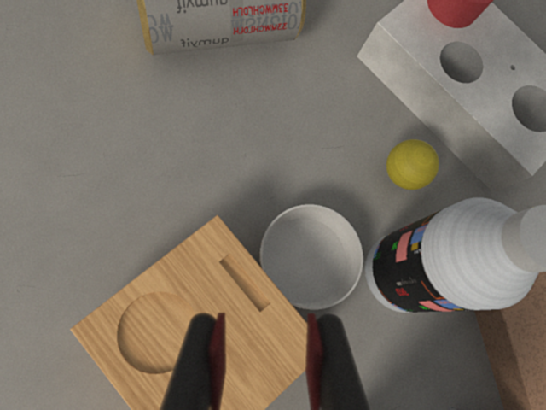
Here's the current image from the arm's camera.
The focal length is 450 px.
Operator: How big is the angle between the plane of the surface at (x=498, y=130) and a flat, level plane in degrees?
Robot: 0°
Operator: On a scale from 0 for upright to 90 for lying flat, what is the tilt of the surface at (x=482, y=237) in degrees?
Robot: 31°
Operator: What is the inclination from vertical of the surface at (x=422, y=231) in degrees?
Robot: 0°
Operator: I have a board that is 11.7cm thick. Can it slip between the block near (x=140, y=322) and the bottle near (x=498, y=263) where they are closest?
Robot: No
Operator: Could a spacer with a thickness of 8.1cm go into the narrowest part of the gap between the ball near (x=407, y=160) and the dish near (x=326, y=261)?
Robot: No
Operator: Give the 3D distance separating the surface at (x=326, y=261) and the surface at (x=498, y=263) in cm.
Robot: 14.1cm
